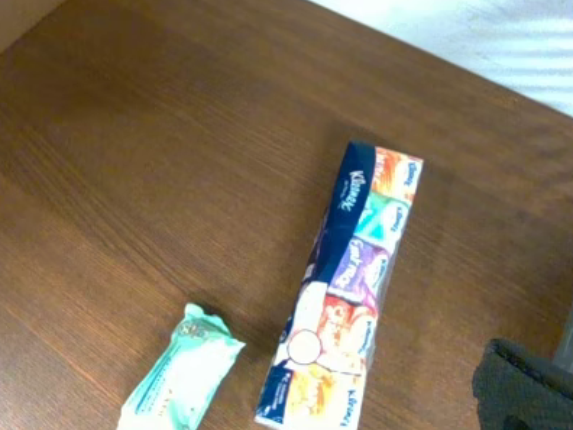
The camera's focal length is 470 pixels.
1. If something is placed just right of the pale green wipes packet at (165, 406) in the picture, is it on the side of the pale green wipes packet at (165, 406) that faces the long colourful tissue pack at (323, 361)?
yes
2. After the wrist spins the camera 360 degrees about its viewing axis, where does the pale green wipes packet at (165, 406) appear, left or right?
left
3. I want to add a text label beside the long colourful tissue pack on its side facing the gripper. Should it go to the right or left of the long colourful tissue pack?
left
